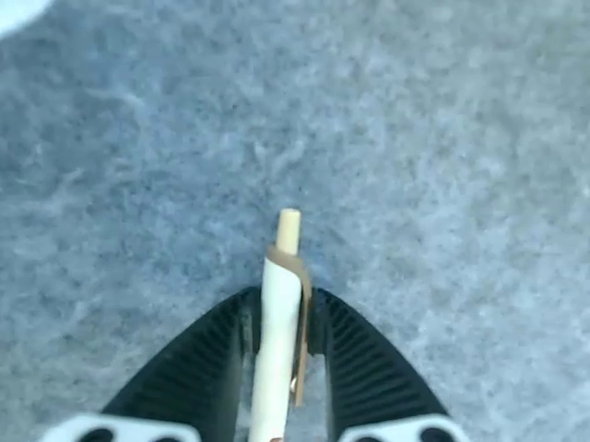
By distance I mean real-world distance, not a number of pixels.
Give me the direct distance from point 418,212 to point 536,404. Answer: 8.8 cm.
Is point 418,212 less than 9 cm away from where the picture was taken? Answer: No.
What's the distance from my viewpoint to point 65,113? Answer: 13.4 cm.
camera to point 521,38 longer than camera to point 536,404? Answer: No.
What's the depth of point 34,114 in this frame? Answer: 13.3 cm.
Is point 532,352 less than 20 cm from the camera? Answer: Yes.
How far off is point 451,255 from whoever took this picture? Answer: 14.5 cm.
